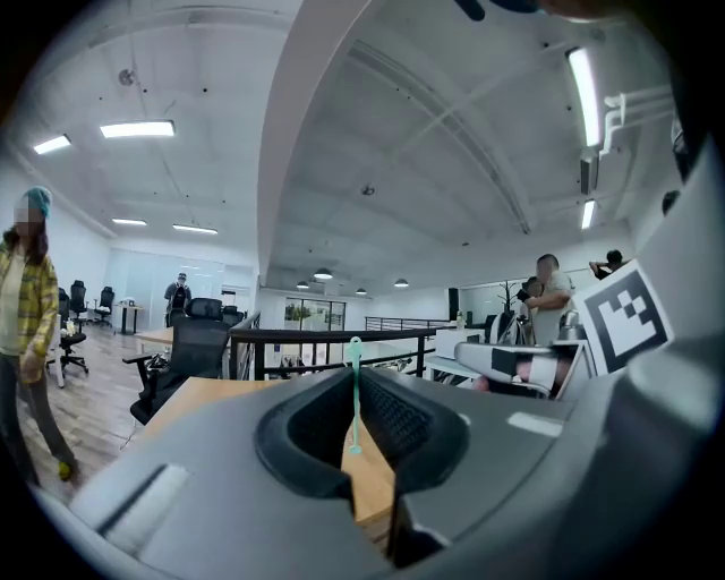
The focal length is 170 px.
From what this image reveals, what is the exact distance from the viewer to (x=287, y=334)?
0.979m

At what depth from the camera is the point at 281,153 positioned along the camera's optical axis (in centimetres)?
96.4

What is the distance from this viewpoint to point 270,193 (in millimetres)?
1388

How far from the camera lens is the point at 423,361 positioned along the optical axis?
1.590 m

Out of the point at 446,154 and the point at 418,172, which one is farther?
the point at 418,172

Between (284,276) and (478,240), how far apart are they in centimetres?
752.8

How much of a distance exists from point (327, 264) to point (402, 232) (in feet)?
11.887

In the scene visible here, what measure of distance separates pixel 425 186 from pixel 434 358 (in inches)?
129.61

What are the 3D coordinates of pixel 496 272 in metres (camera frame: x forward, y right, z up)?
(4.856, 4.650, 0.533)

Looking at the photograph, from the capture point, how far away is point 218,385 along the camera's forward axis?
2.067 feet

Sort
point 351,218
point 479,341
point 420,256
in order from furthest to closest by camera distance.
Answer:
point 420,256, point 351,218, point 479,341

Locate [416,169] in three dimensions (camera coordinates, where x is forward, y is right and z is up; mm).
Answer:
(2688, 1052, 2190)

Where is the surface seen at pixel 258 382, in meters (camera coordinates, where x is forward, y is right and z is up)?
(0.774, -0.538, -0.507)

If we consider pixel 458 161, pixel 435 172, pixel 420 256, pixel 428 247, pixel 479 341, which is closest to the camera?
pixel 479 341

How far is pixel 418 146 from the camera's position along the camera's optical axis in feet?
7.183

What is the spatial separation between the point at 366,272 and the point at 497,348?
8.102 meters

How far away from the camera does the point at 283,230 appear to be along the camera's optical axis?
488.6cm

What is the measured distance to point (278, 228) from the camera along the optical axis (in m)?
4.721

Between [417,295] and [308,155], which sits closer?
[308,155]

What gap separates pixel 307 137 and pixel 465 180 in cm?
298.3

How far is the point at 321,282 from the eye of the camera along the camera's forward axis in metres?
7.438

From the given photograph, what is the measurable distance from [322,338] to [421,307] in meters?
6.710

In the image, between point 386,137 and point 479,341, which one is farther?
point 386,137
